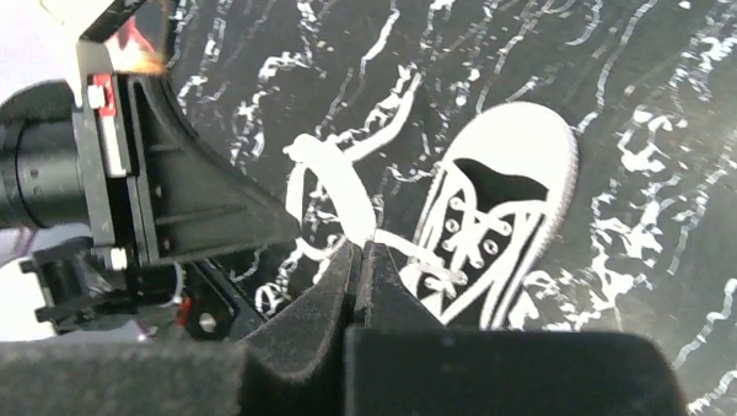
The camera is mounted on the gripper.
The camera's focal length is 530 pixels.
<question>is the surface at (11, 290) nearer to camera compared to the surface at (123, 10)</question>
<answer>No.</answer>
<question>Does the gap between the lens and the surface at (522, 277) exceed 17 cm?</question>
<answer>Yes.</answer>
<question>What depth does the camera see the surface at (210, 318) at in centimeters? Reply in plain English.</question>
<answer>The z-distance from the camera to the surface at (210, 318) is 57.7 cm.</answer>
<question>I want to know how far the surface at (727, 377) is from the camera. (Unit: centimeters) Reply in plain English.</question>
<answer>The distance between the lens and the surface at (727, 377) is 32.2 cm.</answer>
